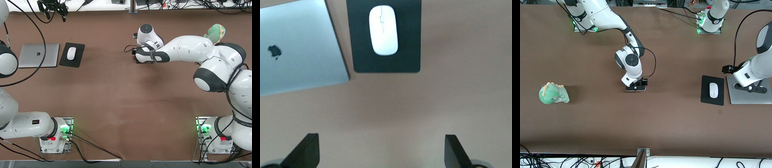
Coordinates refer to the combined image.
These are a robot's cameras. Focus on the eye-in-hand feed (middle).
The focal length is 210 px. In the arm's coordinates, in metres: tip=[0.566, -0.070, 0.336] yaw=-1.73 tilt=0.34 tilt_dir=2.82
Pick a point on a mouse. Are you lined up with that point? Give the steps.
Mouse: at (383, 30)
Where the gripper would land: (398, 23)
Gap right in the image ≈ -0.034 m
Gap up in the image ≈ -0.011 m
Image right, in the arm's axes = (cos(yaw), sin(yaw)) = (cos(-1.73), sin(-1.73)) = (-0.159, -0.987)
Image up, in the arm's axes = (-sin(yaw), cos(yaw)) = (0.987, -0.159)
Move = gap right × image right + gap up × image up = -0.034 × (-0.159, -0.987) + (-0.011) × (0.987, -0.159) = (-0.005, 0.035) m
Goal = tip + move = (0.566, -0.070) + (-0.005, 0.035) = (0.561, -0.035) m
Length of the move = √((-0.005)² + 0.035²) = 0.035 m
Lined up (within 0.02 m)? 0.035 ≥ 0.02, so no
